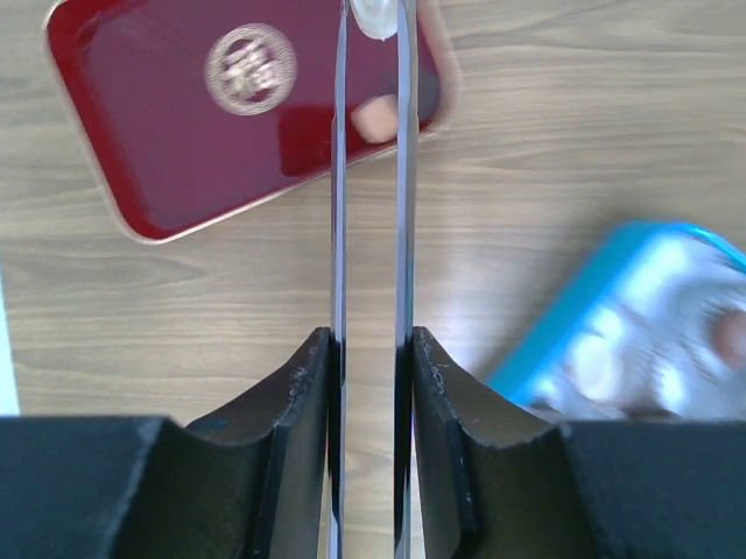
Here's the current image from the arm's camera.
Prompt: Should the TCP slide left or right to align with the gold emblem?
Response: left

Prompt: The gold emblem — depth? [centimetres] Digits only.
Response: 29.7

